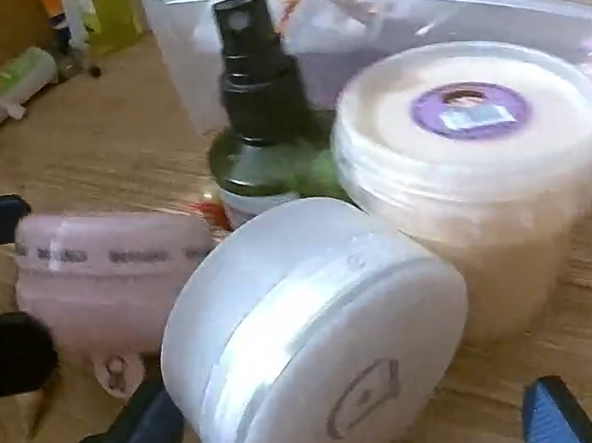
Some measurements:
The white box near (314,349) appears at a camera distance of 3.3 inches.
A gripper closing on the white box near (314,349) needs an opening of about 2.2 inches.
